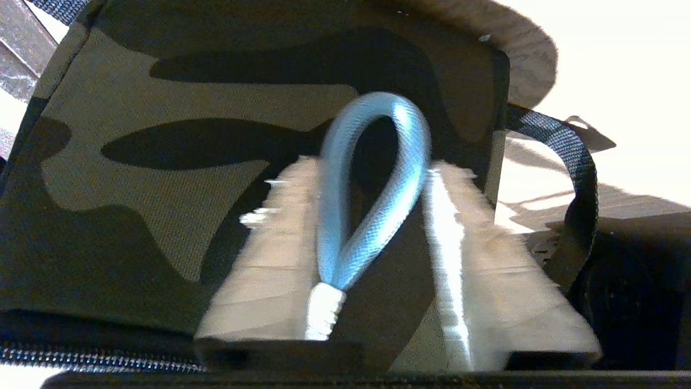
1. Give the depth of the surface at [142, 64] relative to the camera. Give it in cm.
Around 13.5 cm.
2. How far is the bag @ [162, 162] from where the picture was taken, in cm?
12.3 cm.
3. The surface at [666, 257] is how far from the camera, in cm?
33.3 cm, roughly.
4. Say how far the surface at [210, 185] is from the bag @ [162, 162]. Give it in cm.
It's about 1.8 cm.
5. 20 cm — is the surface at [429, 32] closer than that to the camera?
Yes
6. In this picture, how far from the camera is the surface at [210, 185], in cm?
Maybe 12.5 cm.
